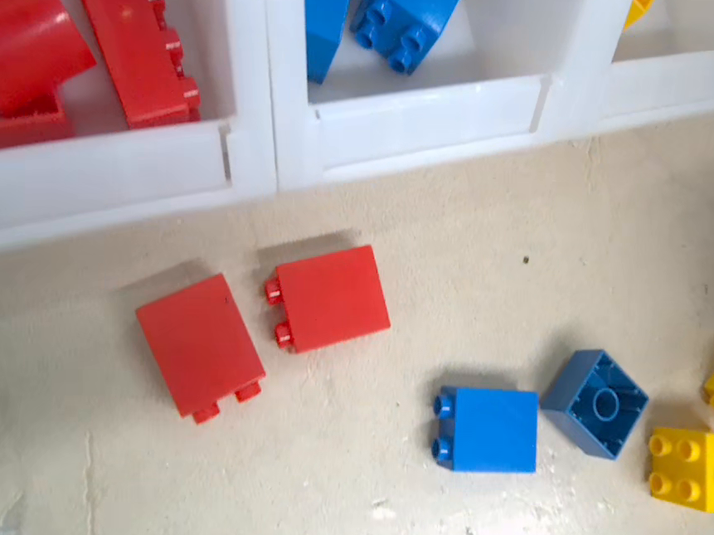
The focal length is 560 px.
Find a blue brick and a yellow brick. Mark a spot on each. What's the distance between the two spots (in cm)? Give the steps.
Blue brick: pixel (591, 403), depth ≈ 23.7 cm
Yellow brick: pixel (713, 469), depth ≈ 24.2 cm
Offset in the image plane ≈ 6.1 cm
Depth offset = 24.2 - 23.7 = 0.5 cm
Straight-line distance = √(offset in the image plane² + depth offset²) = √(6.1² + 0.5²) = 6.1 cm
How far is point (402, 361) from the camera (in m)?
0.234
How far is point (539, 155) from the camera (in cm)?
26.4
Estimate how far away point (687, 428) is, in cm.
28.0
